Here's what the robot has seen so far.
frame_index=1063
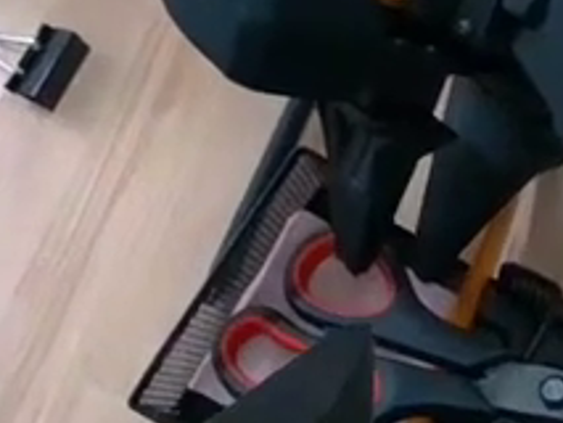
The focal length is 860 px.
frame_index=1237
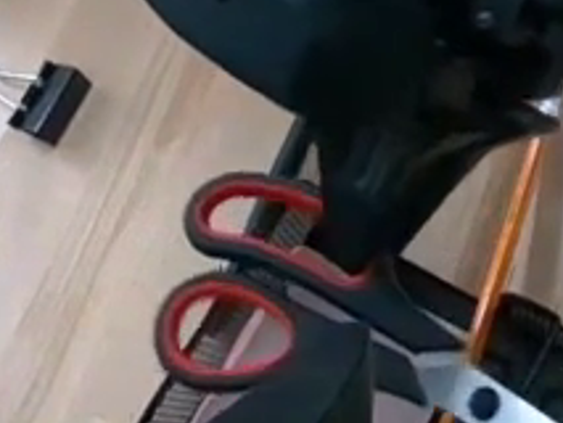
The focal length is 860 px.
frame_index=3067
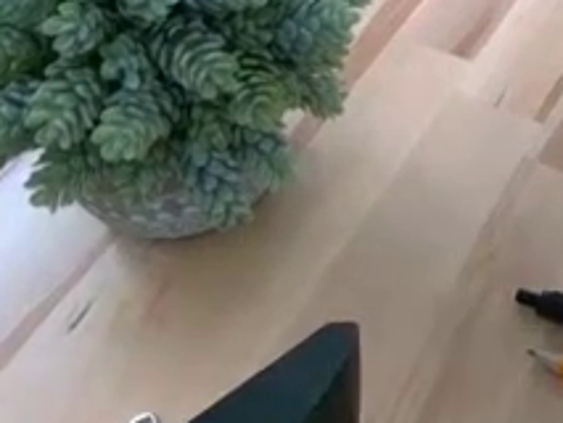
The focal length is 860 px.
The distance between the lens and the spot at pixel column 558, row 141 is 367 millimeters.
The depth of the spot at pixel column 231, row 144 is 300 millimeters.
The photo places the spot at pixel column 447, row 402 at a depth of 303 millimeters.
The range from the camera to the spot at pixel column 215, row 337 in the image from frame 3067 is 338 millimeters.
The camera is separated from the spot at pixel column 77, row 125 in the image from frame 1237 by 386 millimeters.
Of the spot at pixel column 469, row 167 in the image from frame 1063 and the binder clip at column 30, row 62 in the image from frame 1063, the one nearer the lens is the spot at pixel column 469, row 167 in the image from frame 1063.
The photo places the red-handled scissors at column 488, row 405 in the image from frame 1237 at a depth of 268 millimeters.
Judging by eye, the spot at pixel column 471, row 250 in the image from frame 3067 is 341 millimeters from the camera.
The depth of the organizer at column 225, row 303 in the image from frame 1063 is 296 millimeters.
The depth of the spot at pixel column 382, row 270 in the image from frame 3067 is 342 millimeters.
